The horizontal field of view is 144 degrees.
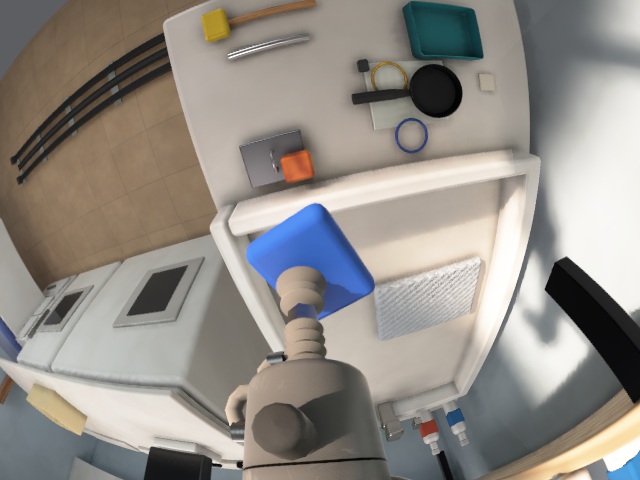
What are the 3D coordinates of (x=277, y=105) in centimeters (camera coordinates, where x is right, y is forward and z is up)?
(-8.0, 42.6, 25.2)

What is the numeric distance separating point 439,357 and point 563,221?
0.716 metres

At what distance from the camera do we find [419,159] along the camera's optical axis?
1.642 ft

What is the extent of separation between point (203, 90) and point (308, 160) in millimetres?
253

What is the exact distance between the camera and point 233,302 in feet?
3.897

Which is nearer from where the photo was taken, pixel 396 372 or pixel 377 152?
pixel 377 152

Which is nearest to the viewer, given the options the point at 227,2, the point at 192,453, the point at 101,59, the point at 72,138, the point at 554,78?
the point at 227,2

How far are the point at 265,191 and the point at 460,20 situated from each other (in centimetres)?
58.1

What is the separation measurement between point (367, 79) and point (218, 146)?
1.039 feet

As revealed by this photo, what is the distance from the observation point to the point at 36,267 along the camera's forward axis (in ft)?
4.841

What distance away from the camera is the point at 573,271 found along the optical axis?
244 millimetres

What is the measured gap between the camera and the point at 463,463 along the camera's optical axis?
1.193m

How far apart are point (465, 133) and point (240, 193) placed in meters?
0.516

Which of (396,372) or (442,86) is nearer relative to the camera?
(442,86)

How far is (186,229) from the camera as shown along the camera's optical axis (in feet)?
4.909

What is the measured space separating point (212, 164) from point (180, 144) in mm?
1040

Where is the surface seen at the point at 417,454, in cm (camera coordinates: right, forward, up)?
(86.8, 157.3, -191.0)

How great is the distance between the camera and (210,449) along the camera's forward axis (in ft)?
2.684

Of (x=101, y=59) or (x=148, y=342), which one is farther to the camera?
(x=101, y=59)

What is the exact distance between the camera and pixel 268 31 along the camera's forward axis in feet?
1.149

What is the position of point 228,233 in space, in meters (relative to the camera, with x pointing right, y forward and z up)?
(-0.170, 0.452, 0.012)

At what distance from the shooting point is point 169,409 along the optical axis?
0.573 m

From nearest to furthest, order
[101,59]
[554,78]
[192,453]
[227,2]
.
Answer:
[227,2] → [554,78] → [192,453] → [101,59]
